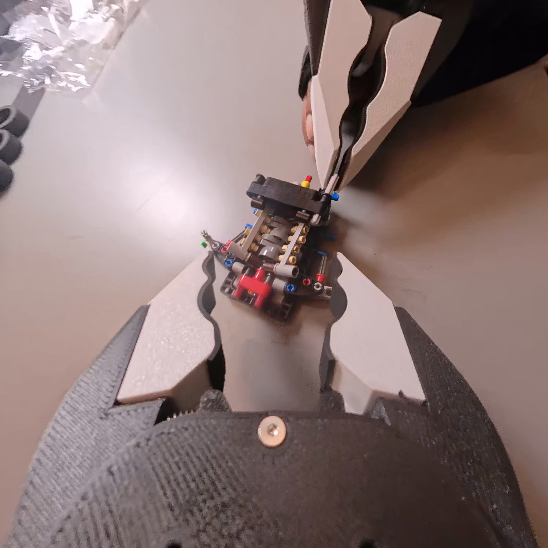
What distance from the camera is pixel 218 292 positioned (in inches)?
7.35

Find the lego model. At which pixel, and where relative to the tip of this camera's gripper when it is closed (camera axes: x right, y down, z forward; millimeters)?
[281, 246], offset (5, -5, 7)

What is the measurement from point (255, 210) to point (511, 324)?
19.0 centimetres

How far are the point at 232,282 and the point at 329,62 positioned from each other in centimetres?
15.1

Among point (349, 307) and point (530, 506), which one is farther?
point (530, 506)

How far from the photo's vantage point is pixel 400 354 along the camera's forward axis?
7.2 centimetres

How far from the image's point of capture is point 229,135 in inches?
9.46

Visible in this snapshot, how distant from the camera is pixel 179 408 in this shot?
2.53 inches

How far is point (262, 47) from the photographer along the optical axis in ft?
0.91

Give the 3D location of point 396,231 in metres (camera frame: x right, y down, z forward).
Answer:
(0.097, -0.034, 0.182)

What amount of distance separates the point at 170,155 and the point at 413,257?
25.3 cm

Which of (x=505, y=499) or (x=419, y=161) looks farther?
(x=419, y=161)

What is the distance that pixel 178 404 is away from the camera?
6.3cm

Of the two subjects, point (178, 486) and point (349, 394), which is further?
point (349, 394)

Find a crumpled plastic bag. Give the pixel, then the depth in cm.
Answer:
(53,44), 32.1 cm

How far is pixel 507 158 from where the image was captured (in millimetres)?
188

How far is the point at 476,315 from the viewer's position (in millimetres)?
155

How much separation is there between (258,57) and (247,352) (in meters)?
0.33

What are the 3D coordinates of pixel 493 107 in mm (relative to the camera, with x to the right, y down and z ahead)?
(196, -149, 205)
